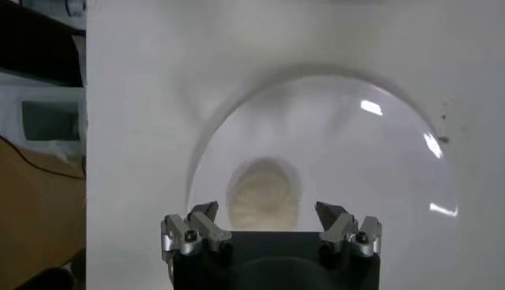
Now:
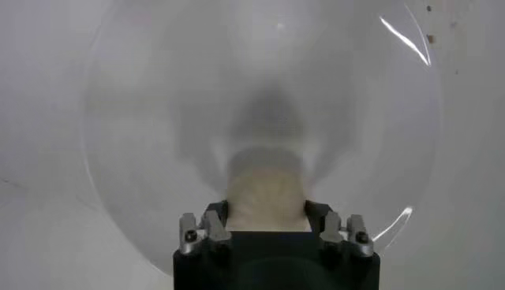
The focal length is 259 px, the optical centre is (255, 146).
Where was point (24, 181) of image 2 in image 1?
[138, 254]
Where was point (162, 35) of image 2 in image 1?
[244, 142]
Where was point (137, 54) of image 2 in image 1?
[226, 158]
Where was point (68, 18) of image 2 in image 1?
[174, 130]
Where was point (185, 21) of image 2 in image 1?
[261, 131]
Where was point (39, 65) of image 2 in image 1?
[151, 166]
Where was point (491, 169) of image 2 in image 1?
out of view
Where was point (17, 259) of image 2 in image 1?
out of view
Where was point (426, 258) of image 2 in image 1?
out of view
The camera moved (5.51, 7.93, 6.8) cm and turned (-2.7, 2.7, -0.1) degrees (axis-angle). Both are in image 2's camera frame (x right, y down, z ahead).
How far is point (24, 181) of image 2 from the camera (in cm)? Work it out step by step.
Same point in image 1: (138, 254)
Lens distortion: small
Corrected for the turn = (138, 254) rotated by (2.7, -2.7, 0.1) degrees = (125, 242)
Shift in x = 125 − 24 = 101 px
Pixels from centre = 125 − 255 = -130 px
Depth = (focal length × move right − pixels from centre × move ahead) / shift = (259 × 5.51 − (-130) × 6.8) / 101 = (1427.09 − (-884)) / 101 = 2311.09 / 101 = 22.9 cm
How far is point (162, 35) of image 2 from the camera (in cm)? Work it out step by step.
Same point in image 1: (244, 142)
Lens distortion: small
Corrected for the turn = (244, 142) rotated by (2.7, -2.7, 0.1) degrees = (232, 130)
Shift in y = 130 − 35 = 95 px
Pixels from centre = 130 − 146 = -16 px
Depth = (focal length × move down − pixels from centre × move ahead) / shift = (259 × 7.93 − (-16) × 6.8) / 95 = (2053.87 − (-108.8)) / 95 = 2162.67 / 95 = 22.8 cm
